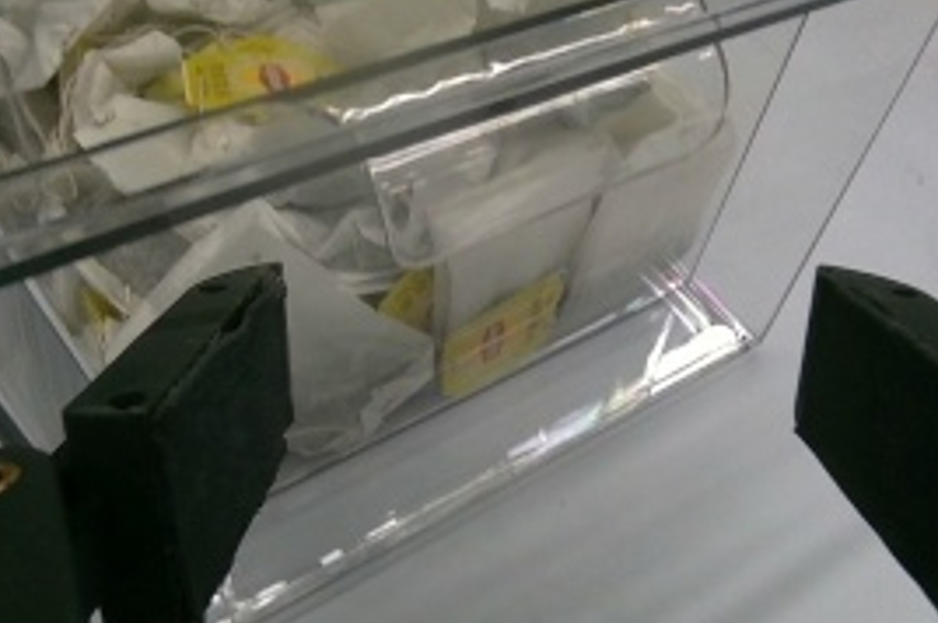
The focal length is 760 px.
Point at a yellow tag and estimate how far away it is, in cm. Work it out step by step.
Pixel: (491, 348)
Opposite edges: (442, 375), (559, 305)
Span in the image = sqrt((559 - 442)**2 + (375 - 305)**2) = 136 px
Physical span ~ 3.2 cm
Distance = focal length * physical span / span in the image = 760 * 3.2 / 136 = 17.9 cm
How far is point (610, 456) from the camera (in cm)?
18.2
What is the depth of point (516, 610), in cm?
15.8
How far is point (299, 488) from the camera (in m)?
0.173
